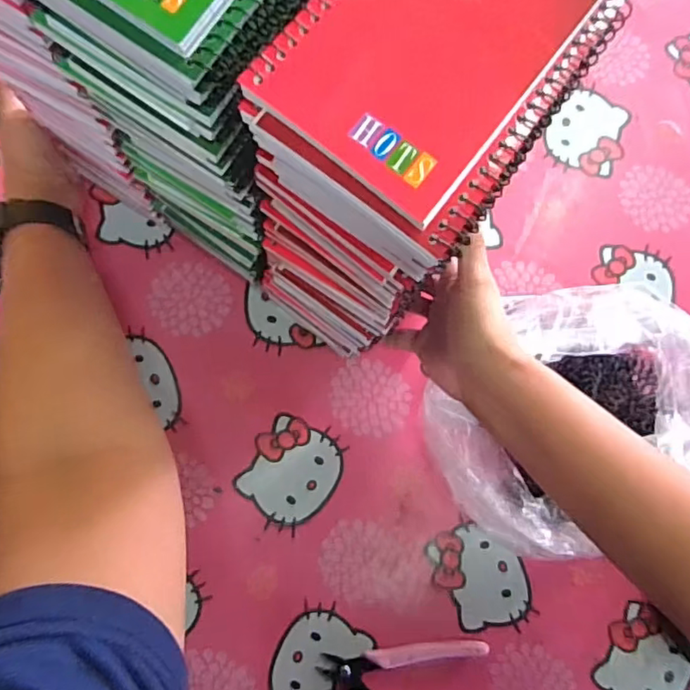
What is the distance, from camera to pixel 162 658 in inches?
8.20

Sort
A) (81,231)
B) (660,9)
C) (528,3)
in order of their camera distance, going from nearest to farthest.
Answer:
(528,3) → (81,231) → (660,9)

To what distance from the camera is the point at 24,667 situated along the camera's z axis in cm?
17.3

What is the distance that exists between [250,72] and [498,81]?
0.089 m

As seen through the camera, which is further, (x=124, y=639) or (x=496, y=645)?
(x=496, y=645)

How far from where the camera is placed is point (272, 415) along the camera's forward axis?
0.456m

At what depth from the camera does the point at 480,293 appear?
347 mm

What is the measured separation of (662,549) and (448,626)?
0.632ft

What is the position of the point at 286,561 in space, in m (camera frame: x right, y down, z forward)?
(-0.046, 0.172, 0.436)

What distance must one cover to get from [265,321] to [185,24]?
284 millimetres

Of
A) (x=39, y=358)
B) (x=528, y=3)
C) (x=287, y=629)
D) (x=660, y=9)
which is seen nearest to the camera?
(x=528, y=3)

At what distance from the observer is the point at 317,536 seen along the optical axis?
44.1 cm

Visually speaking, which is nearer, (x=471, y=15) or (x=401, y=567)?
(x=471, y=15)

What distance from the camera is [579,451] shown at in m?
0.323

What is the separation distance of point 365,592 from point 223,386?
200 millimetres

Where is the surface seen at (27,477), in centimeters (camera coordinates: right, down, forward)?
(-14.4, 6.0, 24.4)

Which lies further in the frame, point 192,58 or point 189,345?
point 189,345

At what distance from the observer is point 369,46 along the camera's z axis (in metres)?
0.207

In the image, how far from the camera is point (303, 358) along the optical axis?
0.468m

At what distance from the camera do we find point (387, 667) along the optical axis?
42.0 cm

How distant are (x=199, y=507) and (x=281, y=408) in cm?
10.2

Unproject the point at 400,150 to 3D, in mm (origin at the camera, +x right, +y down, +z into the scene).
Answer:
(19, -67, 198)

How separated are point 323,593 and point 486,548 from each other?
13.6cm
